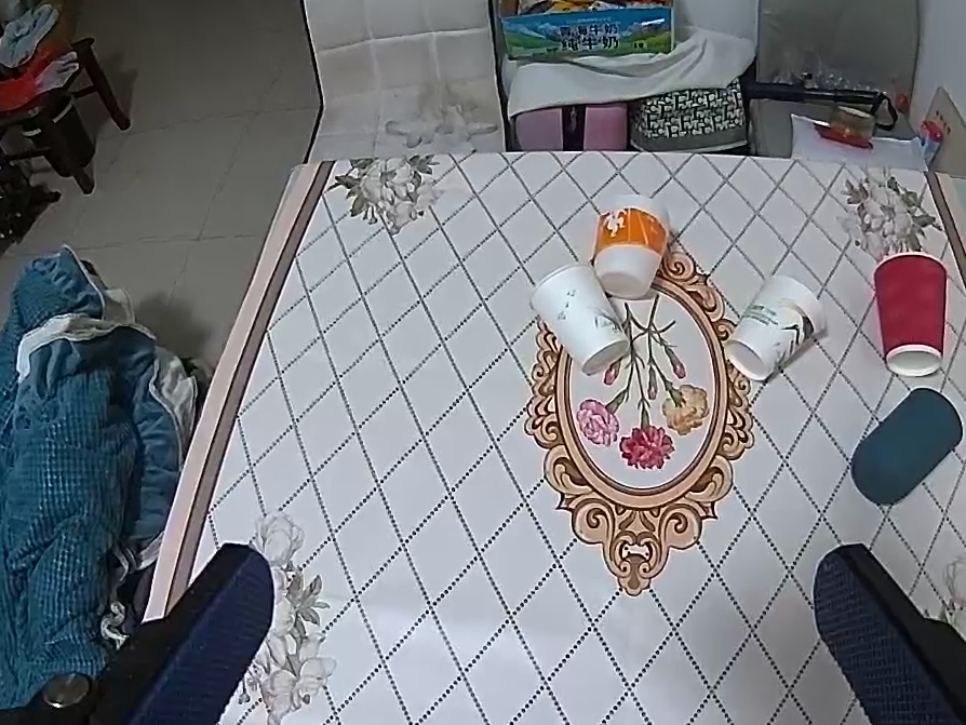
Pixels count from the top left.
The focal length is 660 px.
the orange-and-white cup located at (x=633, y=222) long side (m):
0.107
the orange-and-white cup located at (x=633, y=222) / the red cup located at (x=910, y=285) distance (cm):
29.7
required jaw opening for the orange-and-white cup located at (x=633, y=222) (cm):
7.0
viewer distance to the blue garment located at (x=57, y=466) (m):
0.825
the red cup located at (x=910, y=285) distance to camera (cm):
60.2
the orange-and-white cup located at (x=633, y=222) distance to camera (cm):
65.2
